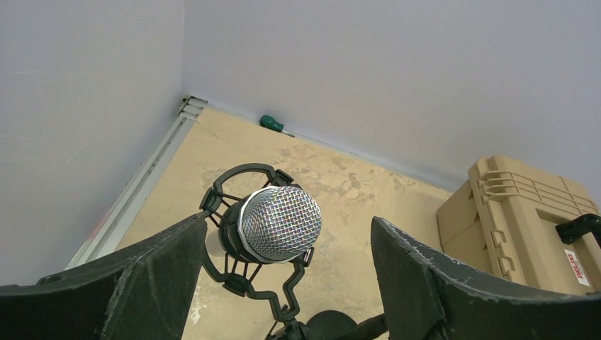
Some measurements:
how far left or right do the fingers have to go to be in line with the microphone near (270, 224)
I need it in m.
left: 0.013
Measured only along the gripper's pointing direction, how far away from the fingertips is the microphone near (270, 224) (m)? Just the number.
0.018
